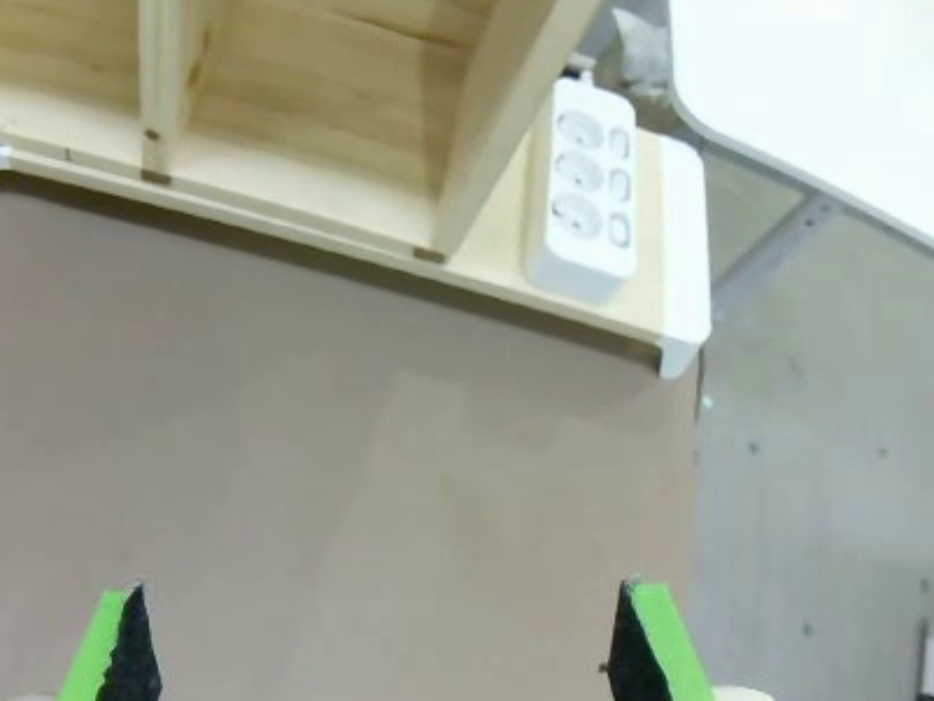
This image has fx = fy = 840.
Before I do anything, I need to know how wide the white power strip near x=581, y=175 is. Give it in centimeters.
About 8.1 cm.
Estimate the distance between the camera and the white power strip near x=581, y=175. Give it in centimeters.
About 57.7 cm.
